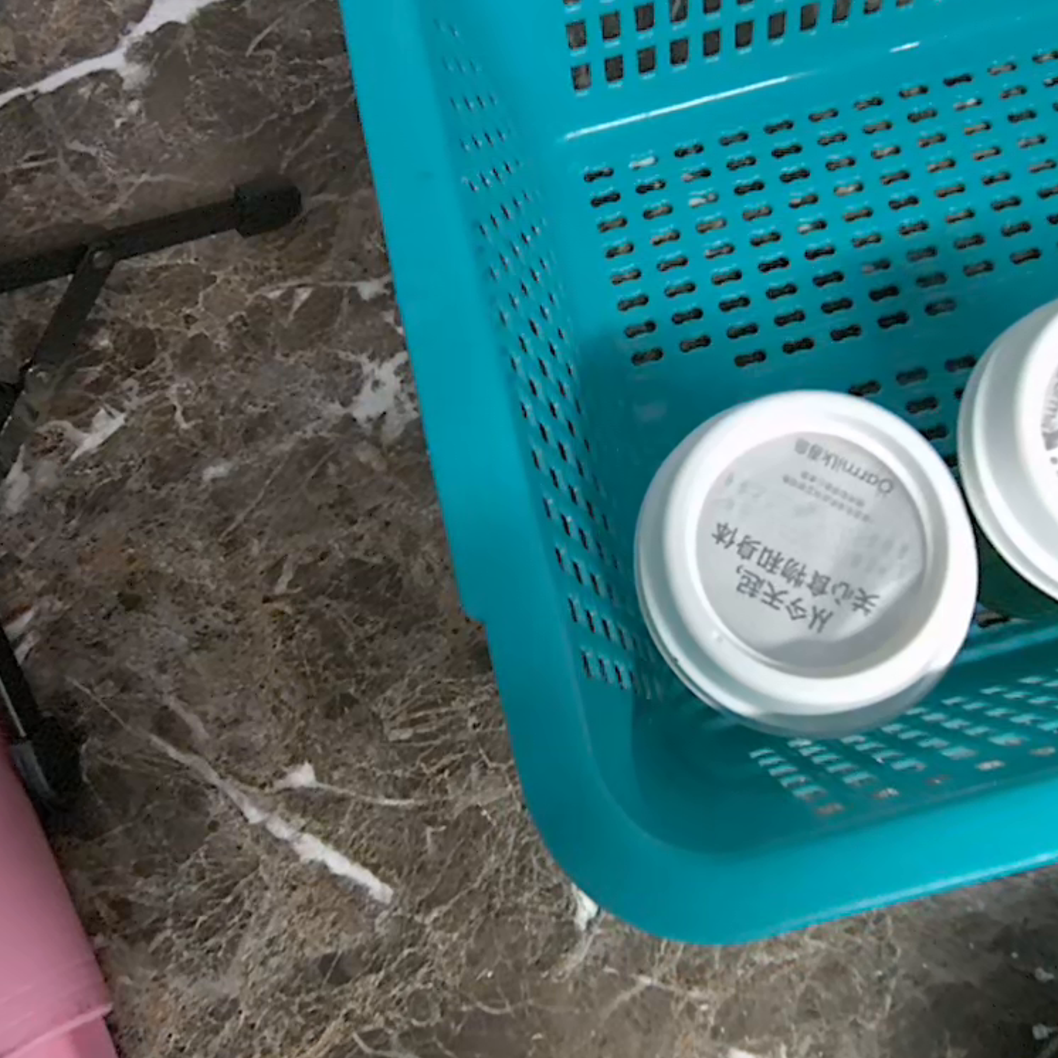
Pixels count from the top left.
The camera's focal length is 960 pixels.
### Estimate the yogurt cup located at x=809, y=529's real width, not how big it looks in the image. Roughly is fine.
Approximately 0.07 meters.

